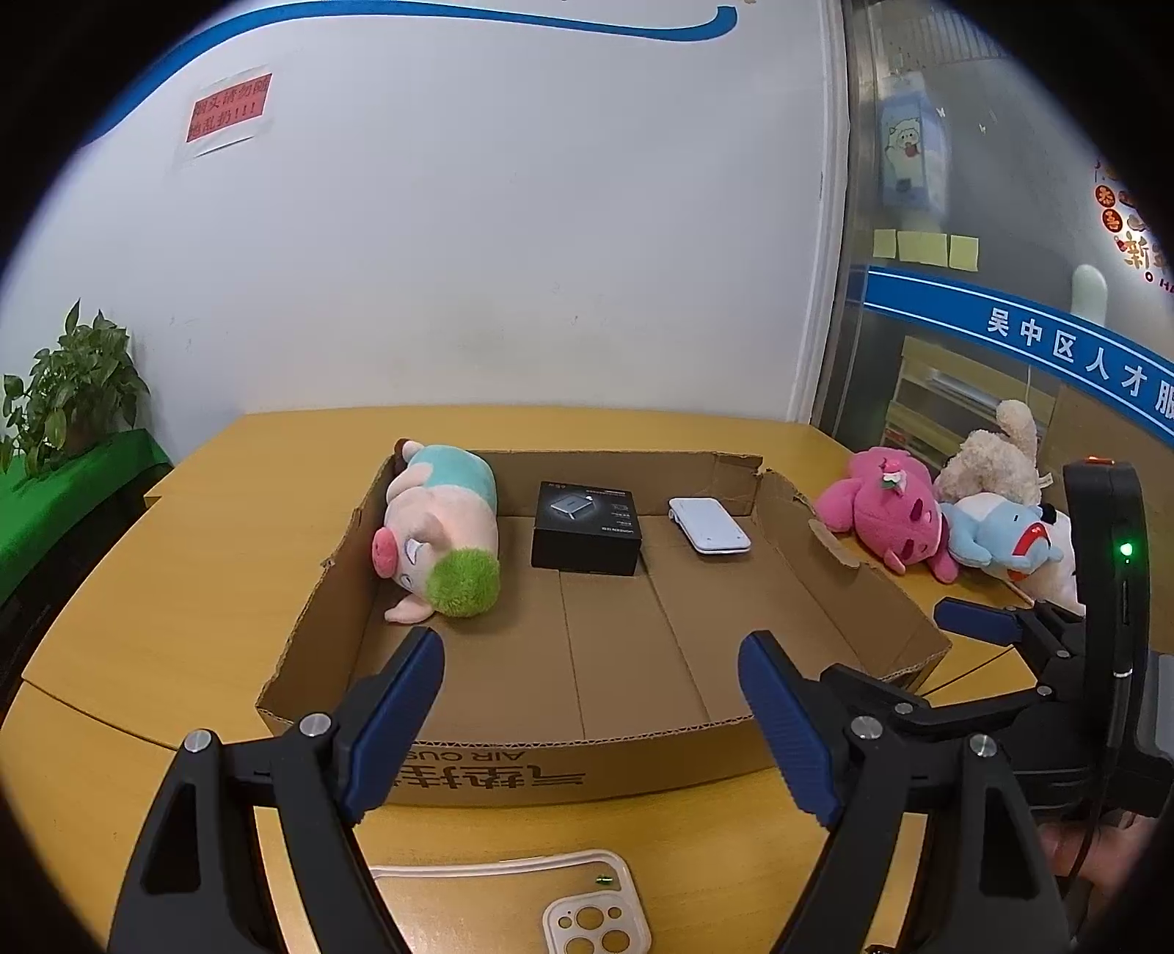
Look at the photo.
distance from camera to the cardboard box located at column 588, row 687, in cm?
Approximately 30.8 cm.
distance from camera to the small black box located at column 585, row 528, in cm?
Approximately 41.5 cm.
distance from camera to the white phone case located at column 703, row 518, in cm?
Approximately 48.9 cm.
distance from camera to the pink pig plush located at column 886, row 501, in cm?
Approximately 46.7 cm.
